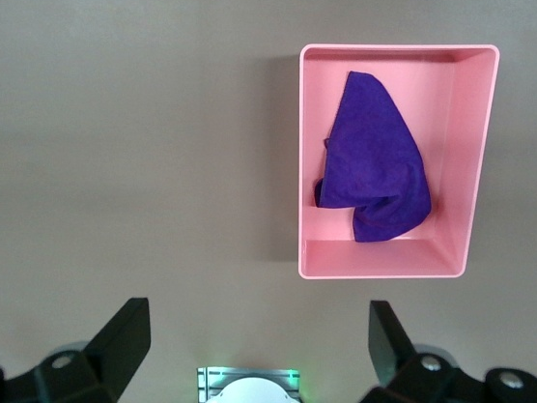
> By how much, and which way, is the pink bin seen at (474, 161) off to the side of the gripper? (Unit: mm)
263 millimeters right
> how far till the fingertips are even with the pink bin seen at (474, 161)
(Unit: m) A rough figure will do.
0.34 meters
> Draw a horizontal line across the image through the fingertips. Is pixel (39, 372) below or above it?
below
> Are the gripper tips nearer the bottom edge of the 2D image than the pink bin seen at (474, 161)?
yes
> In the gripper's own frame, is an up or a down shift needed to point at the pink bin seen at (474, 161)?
up
